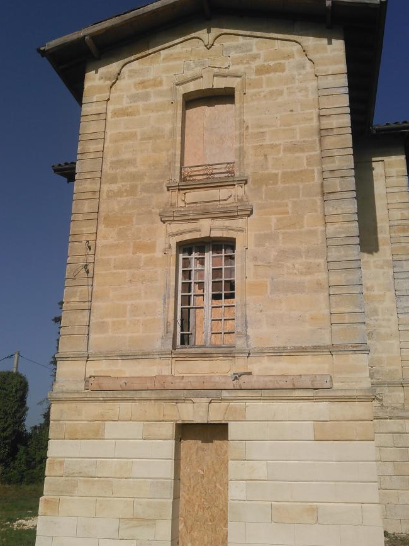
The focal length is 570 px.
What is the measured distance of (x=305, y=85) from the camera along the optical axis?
10718 millimetres

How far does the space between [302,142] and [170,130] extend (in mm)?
2623

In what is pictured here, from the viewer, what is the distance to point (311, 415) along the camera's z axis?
354 inches

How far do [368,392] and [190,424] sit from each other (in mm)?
3018

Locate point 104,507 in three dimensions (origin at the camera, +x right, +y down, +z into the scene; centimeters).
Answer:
(-164, 384, 930)

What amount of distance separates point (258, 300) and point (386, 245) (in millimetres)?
5839

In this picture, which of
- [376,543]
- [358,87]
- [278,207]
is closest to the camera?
[376,543]

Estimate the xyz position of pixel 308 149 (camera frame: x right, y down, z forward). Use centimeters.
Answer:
(191, -226, 1037)

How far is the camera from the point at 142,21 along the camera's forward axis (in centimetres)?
1165

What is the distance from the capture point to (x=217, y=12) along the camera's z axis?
11674 mm

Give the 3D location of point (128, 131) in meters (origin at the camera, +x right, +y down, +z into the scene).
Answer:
(-1.55, -2.86, 11.45)

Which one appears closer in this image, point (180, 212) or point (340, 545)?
point (340, 545)

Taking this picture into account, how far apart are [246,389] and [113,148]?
18.1 ft

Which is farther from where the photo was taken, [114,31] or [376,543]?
[114,31]

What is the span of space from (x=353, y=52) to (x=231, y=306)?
238 inches

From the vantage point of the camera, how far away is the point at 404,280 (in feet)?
45.4

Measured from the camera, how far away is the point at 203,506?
9318 millimetres

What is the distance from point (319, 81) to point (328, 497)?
7.31m

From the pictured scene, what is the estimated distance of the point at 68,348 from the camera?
10263 millimetres

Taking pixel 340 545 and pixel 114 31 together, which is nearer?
pixel 340 545

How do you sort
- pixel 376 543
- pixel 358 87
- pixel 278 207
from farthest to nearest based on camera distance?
1. pixel 358 87
2. pixel 278 207
3. pixel 376 543

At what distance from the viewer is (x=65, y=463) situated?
9.69 metres

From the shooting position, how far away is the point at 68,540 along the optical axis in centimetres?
928
